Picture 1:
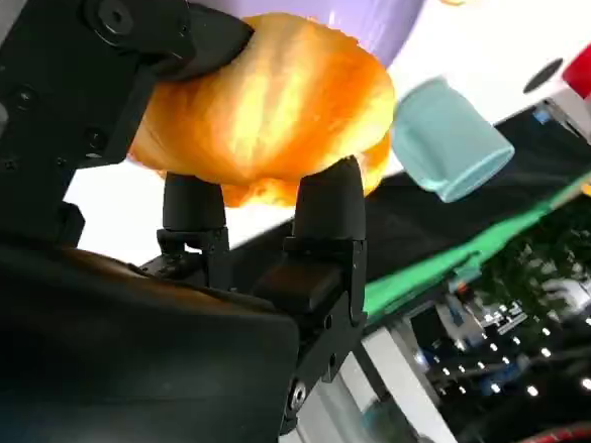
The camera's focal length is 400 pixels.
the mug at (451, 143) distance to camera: 13.6 in
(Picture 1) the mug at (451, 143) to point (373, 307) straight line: 23.6 in
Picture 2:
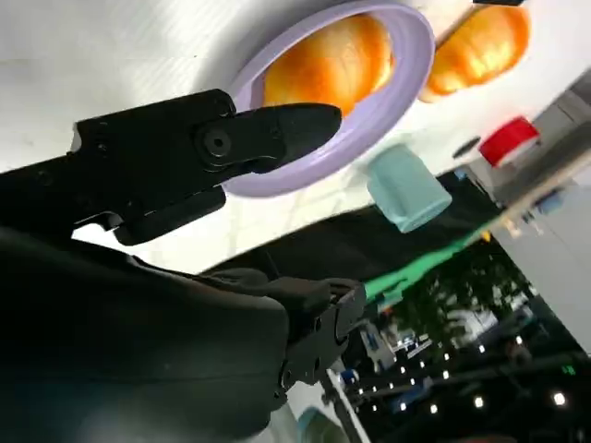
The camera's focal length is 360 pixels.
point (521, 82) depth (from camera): 19.9 in
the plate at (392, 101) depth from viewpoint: 13.2 in
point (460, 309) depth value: 143.5 in
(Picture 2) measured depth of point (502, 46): 12.4 in
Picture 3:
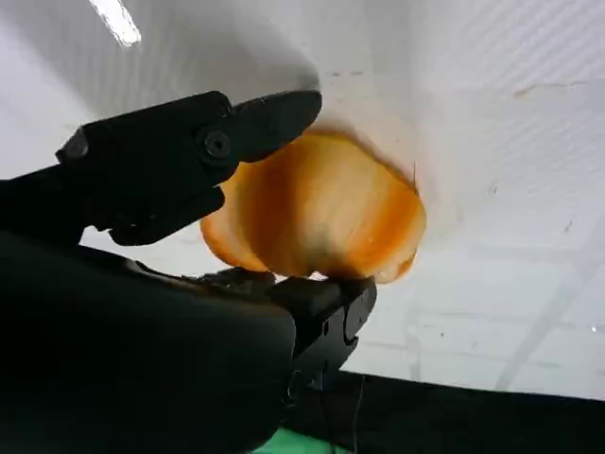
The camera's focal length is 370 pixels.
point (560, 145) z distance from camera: 4.9 in
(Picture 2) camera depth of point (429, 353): 167.7 in
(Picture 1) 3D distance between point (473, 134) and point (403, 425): 41.6 in
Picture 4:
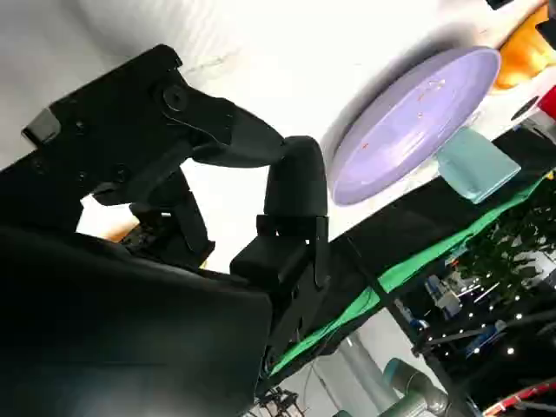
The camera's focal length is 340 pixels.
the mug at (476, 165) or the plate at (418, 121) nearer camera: The plate
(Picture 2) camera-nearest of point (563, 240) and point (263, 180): Point (263, 180)
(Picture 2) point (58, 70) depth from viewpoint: 6.6 in
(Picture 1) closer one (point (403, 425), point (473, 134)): Point (473, 134)
